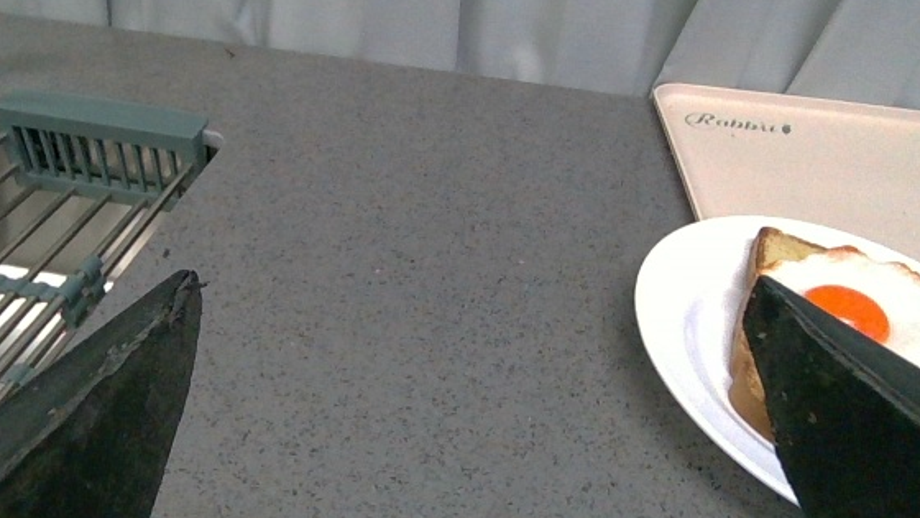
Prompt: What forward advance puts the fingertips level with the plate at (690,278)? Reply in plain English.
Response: The axial distance from the jaws to the plate at (690,278) is 24.4 centimetres.

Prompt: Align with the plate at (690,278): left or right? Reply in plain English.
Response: To reach the plate at (690,278), the hand has to go right.

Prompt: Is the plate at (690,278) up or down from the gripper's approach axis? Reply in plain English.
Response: In the tool frame, the vertical direction toward the plate at (690,278) is down.

